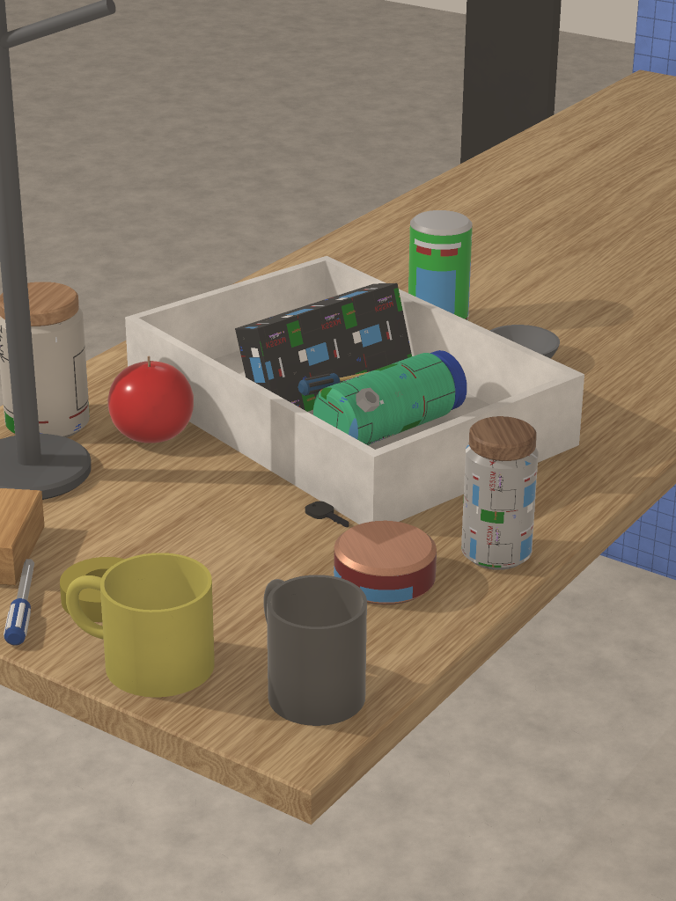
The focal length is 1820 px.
camera-nearest of the nut seen at 371,400 and the point at 670,90: the nut seen at 371,400
range the can seen at 386,560 to the nut seen at 371,400: 0.24 m
the point at 513,81 z distance from camera: 3.93 m
depth of the key seen at 324,512: 1.62 m
nearest to cam (the jar seen at 52,360|the point at 353,92): the jar seen at 52,360
